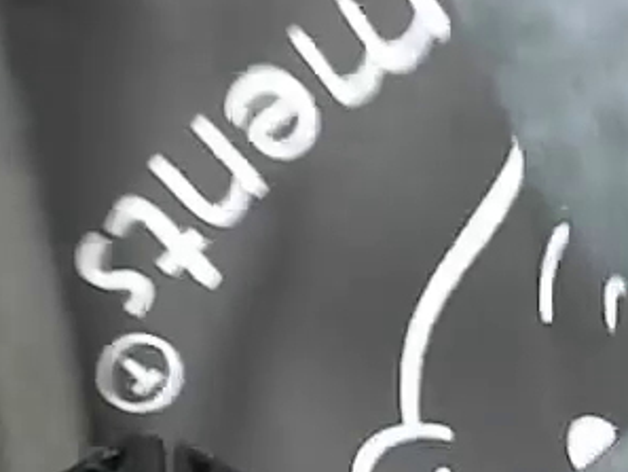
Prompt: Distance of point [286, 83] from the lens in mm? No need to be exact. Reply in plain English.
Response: 153 mm from the camera.

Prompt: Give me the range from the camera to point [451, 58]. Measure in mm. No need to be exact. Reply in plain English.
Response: Roughly 162 mm.

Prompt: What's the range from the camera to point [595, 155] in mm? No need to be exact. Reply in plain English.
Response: Point [595, 155] sits about 173 mm away.

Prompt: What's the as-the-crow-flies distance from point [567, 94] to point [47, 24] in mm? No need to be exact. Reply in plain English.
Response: They're about 87 mm apart.

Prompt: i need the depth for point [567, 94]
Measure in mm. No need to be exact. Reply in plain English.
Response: It's roughly 169 mm from the lens.

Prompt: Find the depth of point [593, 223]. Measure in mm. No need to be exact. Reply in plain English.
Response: I'd estimate 176 mm.

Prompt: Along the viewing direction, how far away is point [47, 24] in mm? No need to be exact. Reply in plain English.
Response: 148 mm or so.

